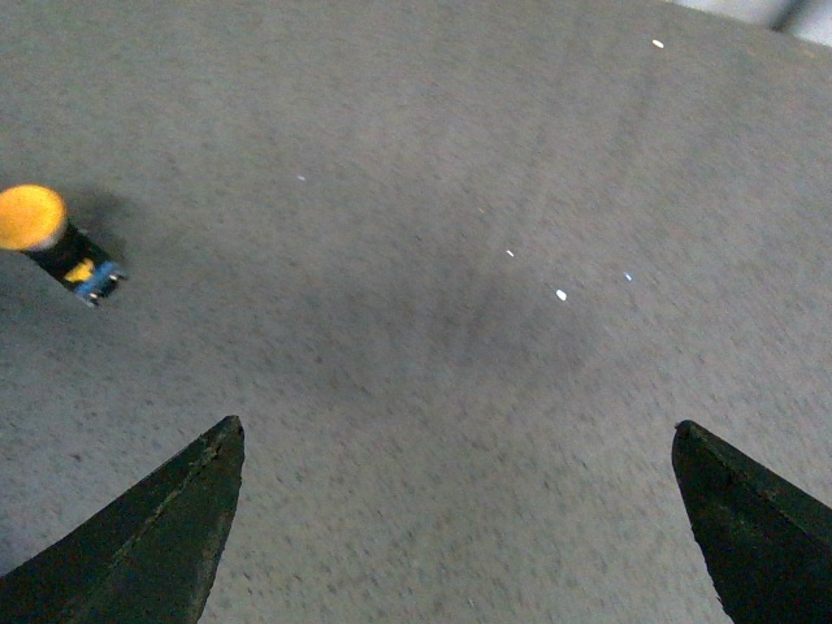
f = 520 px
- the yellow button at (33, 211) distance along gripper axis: 17.3 centimeters
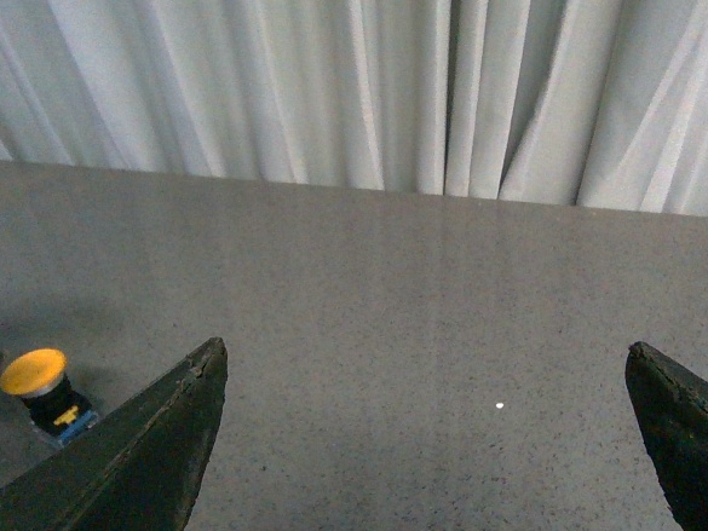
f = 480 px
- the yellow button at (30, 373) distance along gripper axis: 15.8 centimeters
